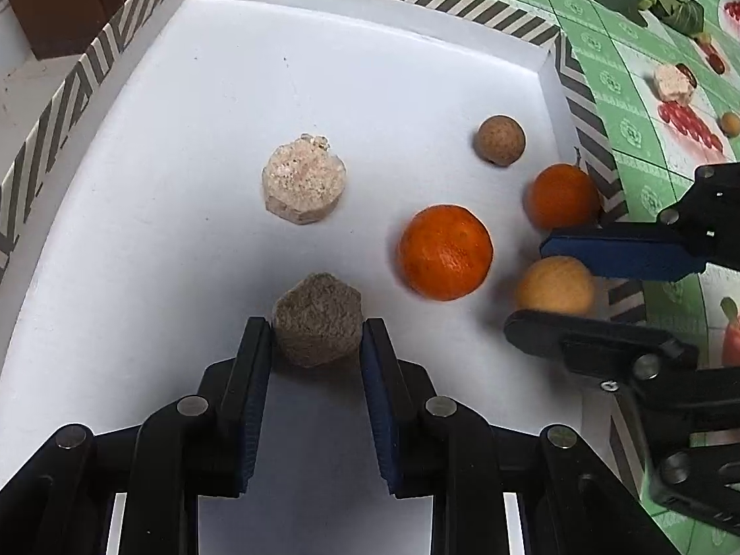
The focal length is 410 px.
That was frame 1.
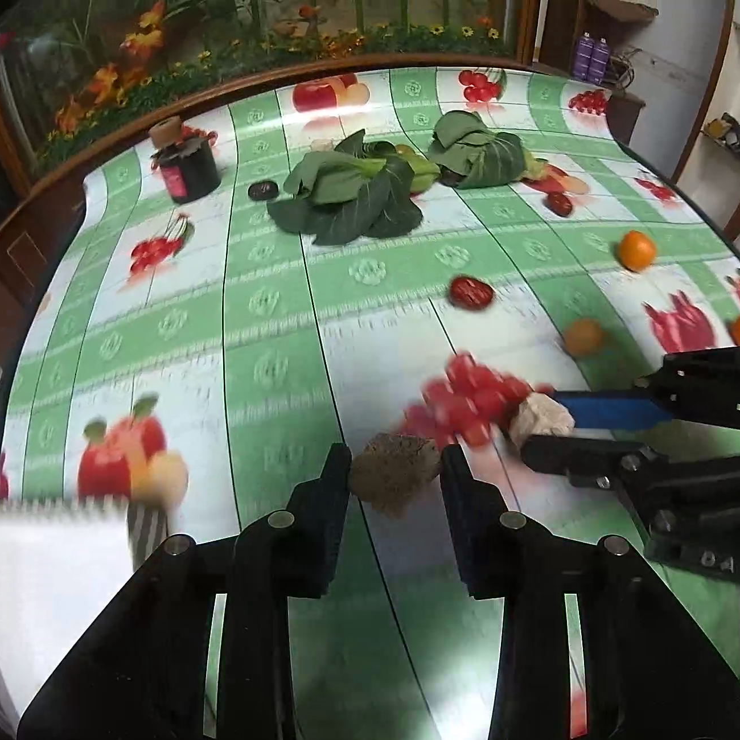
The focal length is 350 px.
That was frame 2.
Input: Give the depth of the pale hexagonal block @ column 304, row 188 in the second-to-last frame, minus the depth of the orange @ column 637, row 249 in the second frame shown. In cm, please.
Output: -7.7 cm
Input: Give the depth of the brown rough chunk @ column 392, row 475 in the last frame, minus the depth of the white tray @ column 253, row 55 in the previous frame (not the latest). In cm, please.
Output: -7.7 cm
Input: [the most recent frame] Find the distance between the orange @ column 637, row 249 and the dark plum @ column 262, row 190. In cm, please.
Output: 31.3 cm
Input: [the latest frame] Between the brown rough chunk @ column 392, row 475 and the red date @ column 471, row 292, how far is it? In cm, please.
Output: 12.3 cm
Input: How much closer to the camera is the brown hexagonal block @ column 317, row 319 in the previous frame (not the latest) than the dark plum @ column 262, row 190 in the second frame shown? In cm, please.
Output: 14.5 cm
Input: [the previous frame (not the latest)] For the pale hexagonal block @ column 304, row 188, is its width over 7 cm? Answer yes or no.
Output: no
